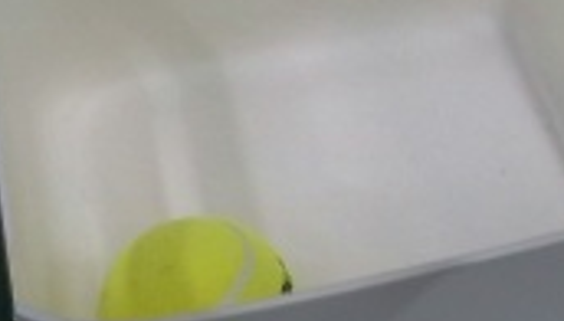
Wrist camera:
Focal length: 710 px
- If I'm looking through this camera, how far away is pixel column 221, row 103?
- 32.3 cm
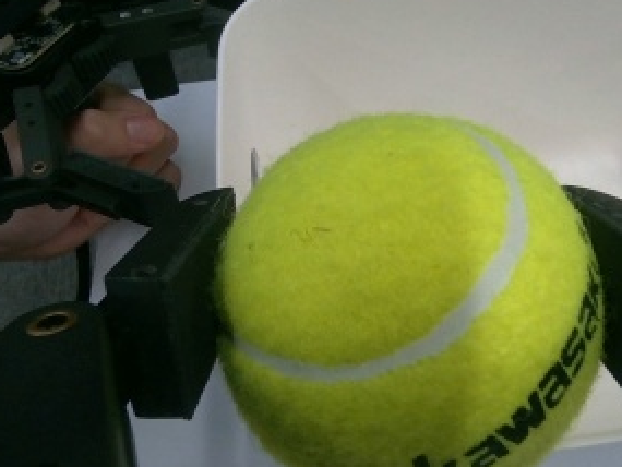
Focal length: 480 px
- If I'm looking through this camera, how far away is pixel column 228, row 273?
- 8.3 cm
